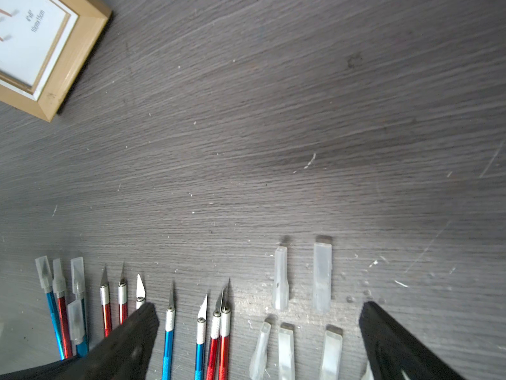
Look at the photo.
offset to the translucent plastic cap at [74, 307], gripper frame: 24.5 cm to the left; 16.1 cm down; 11.9 cm forward
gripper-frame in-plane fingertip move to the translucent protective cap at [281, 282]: 1.2 cm to the right; 4.0 cm down
